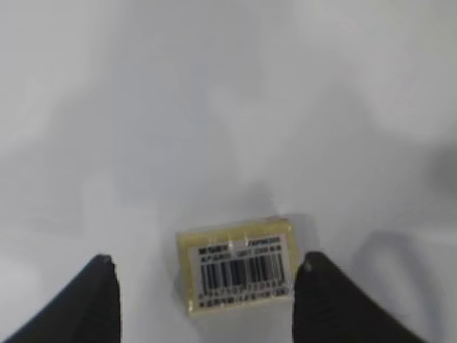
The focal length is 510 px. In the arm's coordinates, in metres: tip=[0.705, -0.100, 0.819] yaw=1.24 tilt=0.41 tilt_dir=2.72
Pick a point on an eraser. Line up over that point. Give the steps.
Eraser: pixel (239, 264)
Going straight down, the gripper lands at: (200, 252)
Offset right in the image ≈ 0.010 m
Offset up in the image ≈ -0.003 m
Image right, in the arm's axes = (cos(yaw), sin(yaw)) = (cos(1.24), sin(1.24)) = (0.325, 0.946)
Image up, in the arm's axes = (-sin(yaw), cos(yaw)) = (-0.946, 0.325)
Move = offset right × image right + offset up × image up = 0.010 × (0.325, 0.946) + (-0.003) × (-0.946, 0.325) = (0.006, 0.008) m
Target = tip + move = (0.705, -0.100) + (0.006, 0.008) = (0.711, -0.092) m
Length of the move = √(0.006² + 0.008²) = 0.010 m
Lined up to begin with (within 0.02 m)? 0.010 < 0.02, so yes
